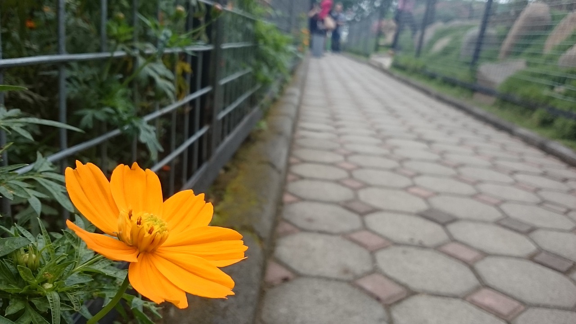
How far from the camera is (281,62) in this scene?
11.8ft

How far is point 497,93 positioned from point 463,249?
4.50 metres

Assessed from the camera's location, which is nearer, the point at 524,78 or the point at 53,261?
the point at 53,261

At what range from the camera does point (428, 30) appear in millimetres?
11953

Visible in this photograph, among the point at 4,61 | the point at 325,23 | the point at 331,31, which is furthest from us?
the point at 331,31

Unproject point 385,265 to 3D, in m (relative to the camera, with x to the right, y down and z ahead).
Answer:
(0.35, 0.37, 1.67)

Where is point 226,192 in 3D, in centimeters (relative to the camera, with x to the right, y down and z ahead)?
(-26, 13, 197)

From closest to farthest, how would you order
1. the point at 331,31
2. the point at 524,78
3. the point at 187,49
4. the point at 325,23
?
the point at 187,49
the point at 524,78
the point at 325,23
the point at 331,31

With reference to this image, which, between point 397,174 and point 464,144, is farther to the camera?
point 464,144

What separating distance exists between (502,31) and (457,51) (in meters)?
1.62

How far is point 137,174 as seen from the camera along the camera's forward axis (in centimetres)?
63

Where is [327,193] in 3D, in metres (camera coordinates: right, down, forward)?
(0.20, 0.16, 2.41)

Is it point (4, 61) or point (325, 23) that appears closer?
point (4, 61)

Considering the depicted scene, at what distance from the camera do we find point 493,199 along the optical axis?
8.21 feet

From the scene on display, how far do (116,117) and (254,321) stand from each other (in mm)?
641

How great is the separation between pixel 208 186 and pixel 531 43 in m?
5.11

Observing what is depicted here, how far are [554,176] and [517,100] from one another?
2405 mm

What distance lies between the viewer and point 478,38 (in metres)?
7.03

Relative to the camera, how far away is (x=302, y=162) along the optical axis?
9.73ft

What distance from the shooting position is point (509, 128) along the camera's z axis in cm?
467

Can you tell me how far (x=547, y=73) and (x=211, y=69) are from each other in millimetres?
4199

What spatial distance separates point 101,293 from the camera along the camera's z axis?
29.8 inches

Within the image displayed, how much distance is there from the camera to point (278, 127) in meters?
3.35
